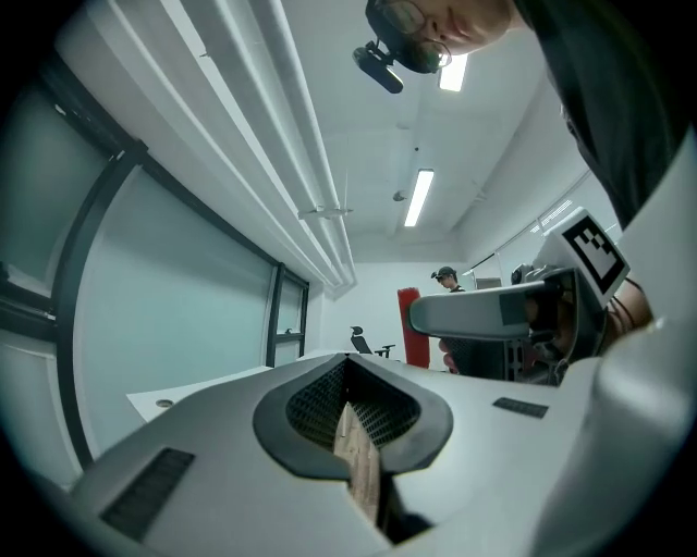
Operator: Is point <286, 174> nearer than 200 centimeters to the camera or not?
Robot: yes
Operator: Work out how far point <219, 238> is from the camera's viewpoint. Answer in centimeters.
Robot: approximately 107.3 centimeters
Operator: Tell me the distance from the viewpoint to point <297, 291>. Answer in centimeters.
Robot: approximately 254.8 centimeters
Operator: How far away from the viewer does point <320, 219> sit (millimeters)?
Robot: approximately 1463 millimeters
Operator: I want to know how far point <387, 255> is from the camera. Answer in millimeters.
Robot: approximately 3903 millimeters
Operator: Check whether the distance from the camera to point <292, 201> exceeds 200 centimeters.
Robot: no
